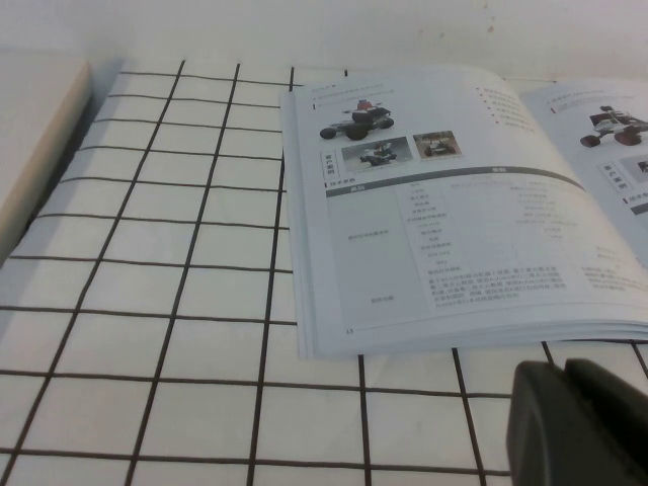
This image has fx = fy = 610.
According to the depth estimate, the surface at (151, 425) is 28.1cm from the camera.
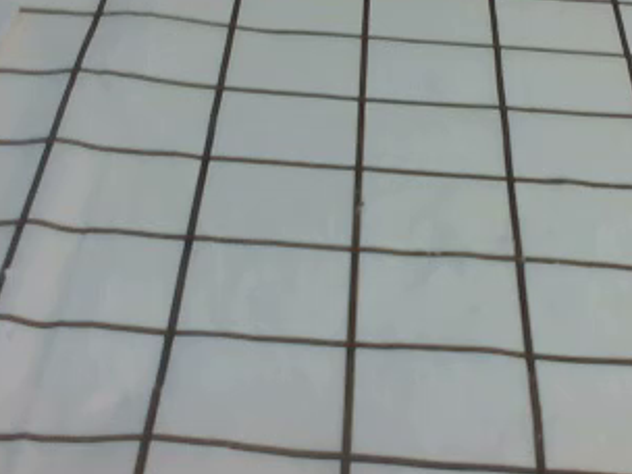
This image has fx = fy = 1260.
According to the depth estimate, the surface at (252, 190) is 38.8cm from the camera.
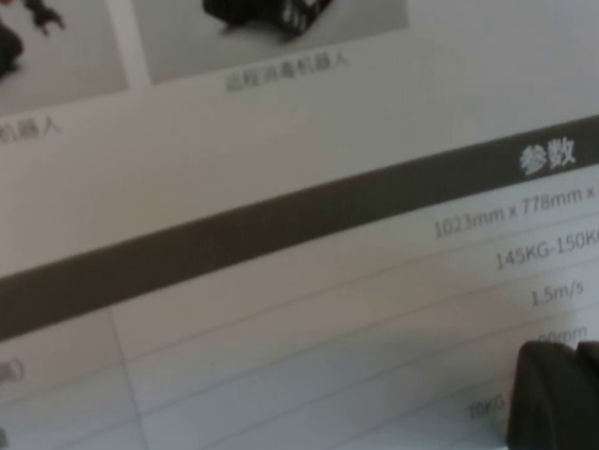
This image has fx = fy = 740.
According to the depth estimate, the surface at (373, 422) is 11.3cm from the camera.
